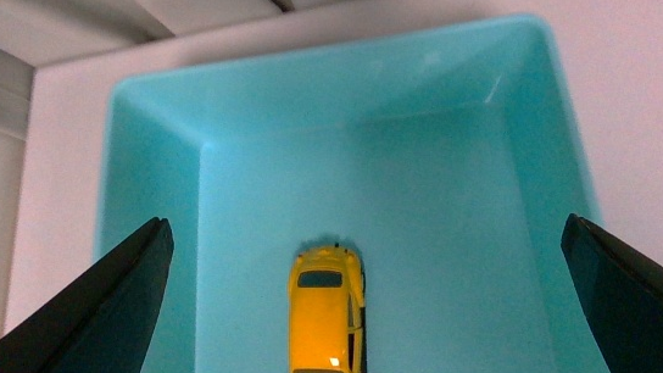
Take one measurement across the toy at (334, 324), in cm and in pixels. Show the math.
True size ≈ 4.7 cm
Opposite edges: (288, 324), (365, 324)
Size in the image = 365 - 288 = 77 px
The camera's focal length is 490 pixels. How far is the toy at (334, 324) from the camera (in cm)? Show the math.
Distance from the camera = focal length * true size / size in the image = 490 * 4.7 / 77 = 29.9 cm
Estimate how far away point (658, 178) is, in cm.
30.4
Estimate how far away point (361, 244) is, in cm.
32.6
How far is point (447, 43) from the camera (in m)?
0.258
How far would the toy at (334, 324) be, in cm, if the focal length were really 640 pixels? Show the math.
Distance from the camera = focal length * true size / size in the image = 640 * 4.7 / 77 = 39.1 cm
